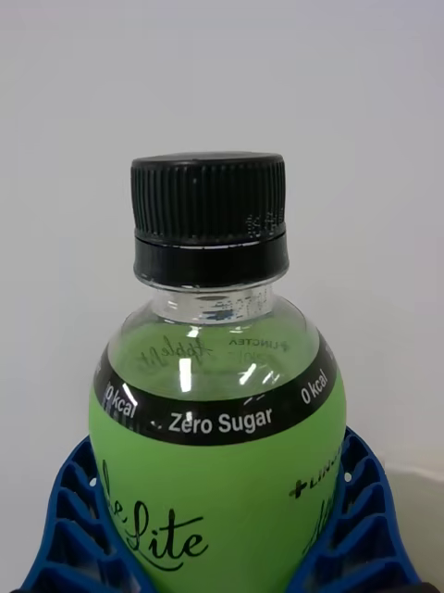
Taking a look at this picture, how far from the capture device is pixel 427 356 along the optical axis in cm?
28.4

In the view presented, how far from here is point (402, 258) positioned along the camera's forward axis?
27.7 cm

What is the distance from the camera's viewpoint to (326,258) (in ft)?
0.924

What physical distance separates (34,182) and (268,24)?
0.223 metres

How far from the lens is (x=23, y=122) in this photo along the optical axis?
295mm

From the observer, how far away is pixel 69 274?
0.306m

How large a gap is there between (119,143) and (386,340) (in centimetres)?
26.5

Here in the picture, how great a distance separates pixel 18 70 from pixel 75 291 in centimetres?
18.5

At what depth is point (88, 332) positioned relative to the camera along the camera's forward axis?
312mm

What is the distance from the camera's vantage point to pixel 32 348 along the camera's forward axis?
0.319 m

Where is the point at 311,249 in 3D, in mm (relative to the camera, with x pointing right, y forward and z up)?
(71, 284, 37)

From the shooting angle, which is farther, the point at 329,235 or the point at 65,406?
the point at 65,406

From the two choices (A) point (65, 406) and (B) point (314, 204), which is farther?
(A) point (65, 406)

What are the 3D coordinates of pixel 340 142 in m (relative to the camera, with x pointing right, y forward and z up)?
(0.092, 0.275, 0.118)

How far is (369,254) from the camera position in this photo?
277mm

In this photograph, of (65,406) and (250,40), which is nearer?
(250,40)

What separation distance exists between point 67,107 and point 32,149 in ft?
0.145
